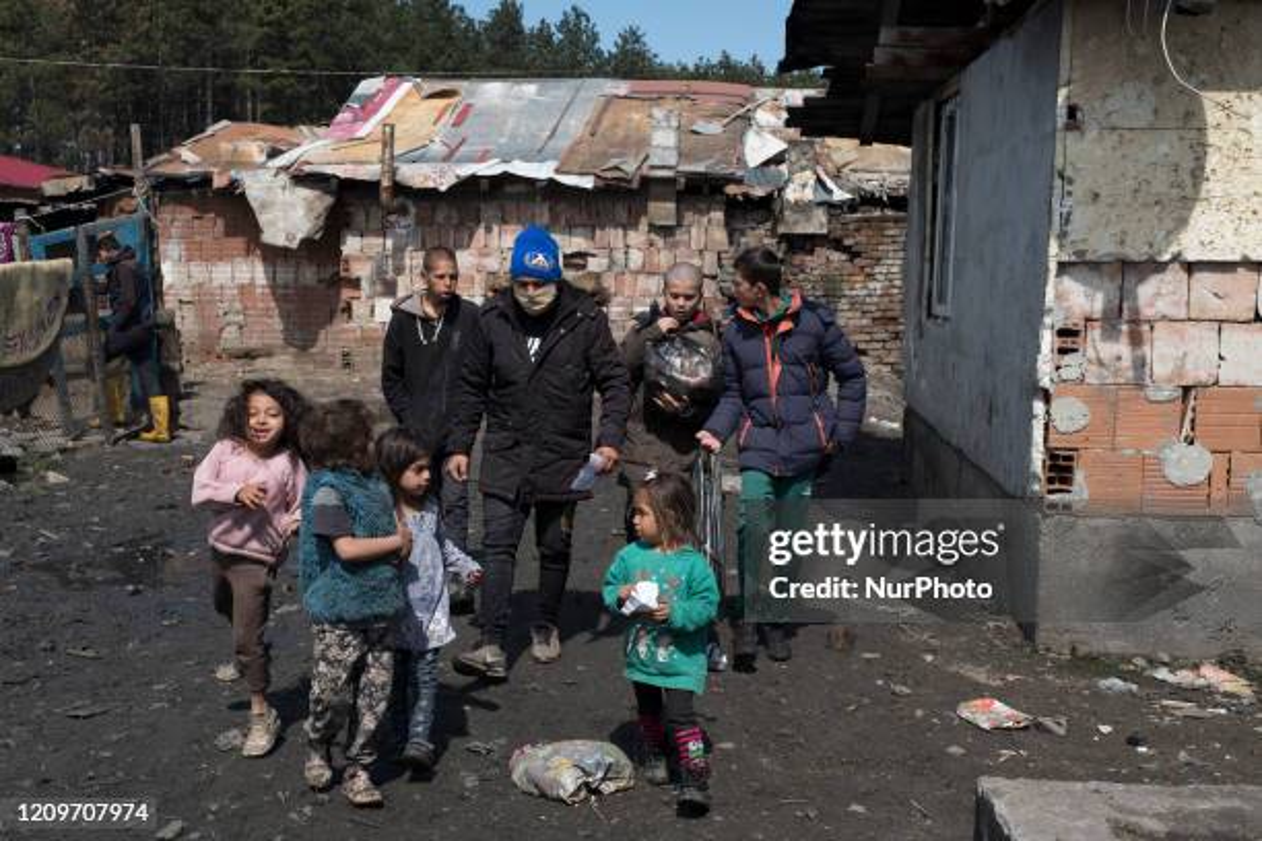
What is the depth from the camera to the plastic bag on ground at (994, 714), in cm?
457.0
